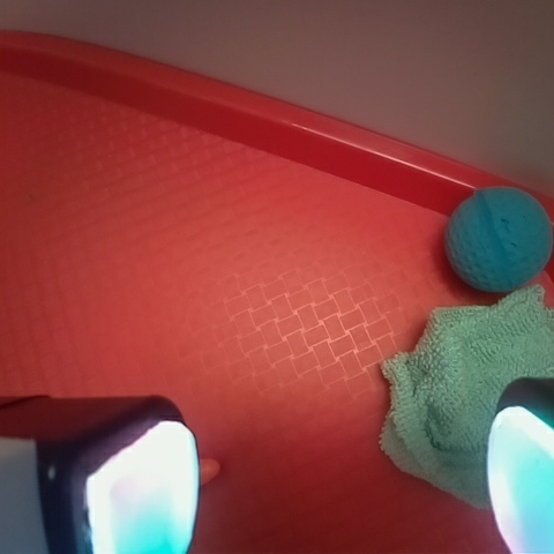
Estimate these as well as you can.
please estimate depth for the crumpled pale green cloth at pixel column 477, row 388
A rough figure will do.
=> It's 5 inches away.
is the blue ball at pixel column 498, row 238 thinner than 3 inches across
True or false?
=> true
